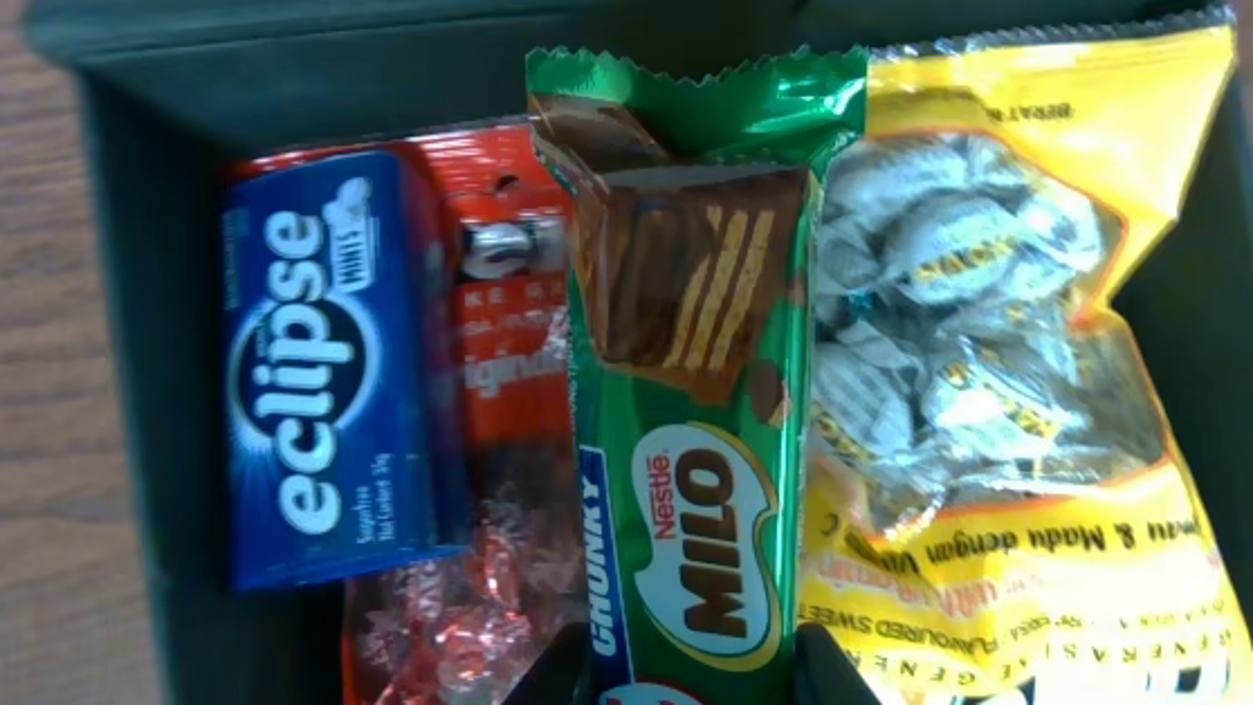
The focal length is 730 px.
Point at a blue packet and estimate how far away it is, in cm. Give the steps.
Pixel: (344, 407)
Edges: (323, 161), (352, 573)
Size in pixels = sqrt((352 - 323)^2 + (573 - 161)^2) = 413 px
Actual size ≈ 7.6 cm
Depth = focal length * actual size / size in pixels = 730 * 7.6 / 413 = 13.4 cm
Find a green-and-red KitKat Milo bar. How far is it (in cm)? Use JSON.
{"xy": [683, 681], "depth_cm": 7.4}
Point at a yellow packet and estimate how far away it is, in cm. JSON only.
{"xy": [1027, 609], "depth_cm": 13.0}
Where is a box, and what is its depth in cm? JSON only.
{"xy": [218, 79], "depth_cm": 12.1}
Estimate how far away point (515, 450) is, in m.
0.142
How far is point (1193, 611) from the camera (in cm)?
13.0
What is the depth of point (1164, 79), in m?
0.133
